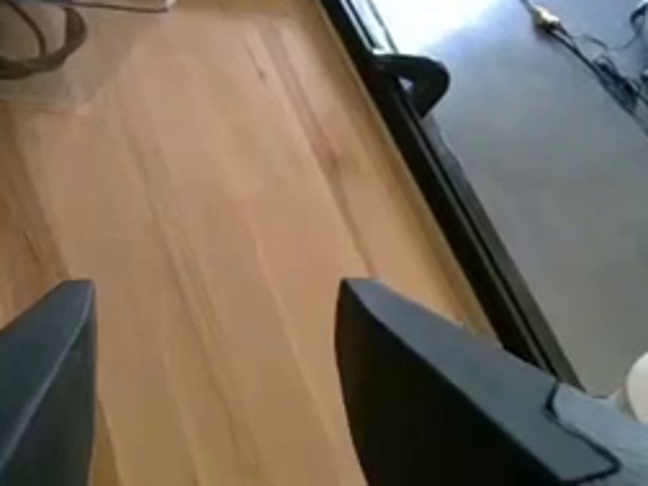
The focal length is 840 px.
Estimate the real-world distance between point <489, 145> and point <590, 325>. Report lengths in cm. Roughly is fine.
Somewhere around 58 cm.
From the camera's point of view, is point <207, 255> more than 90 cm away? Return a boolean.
False
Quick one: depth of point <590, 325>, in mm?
Maybe 2344 mm.
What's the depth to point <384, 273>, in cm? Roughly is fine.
It's roughly 61 cm from the lens.
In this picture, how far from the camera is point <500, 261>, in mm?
About 672 mm from the camera.
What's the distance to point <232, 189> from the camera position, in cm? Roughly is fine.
About 57 cm from the camera.
